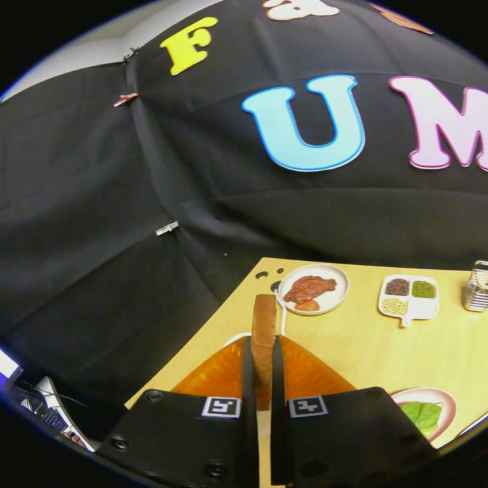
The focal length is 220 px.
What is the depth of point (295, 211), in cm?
71.4
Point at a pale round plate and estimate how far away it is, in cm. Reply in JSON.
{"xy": [327, 272], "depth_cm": 66.3}
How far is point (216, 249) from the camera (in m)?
0.991
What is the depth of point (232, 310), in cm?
65.6
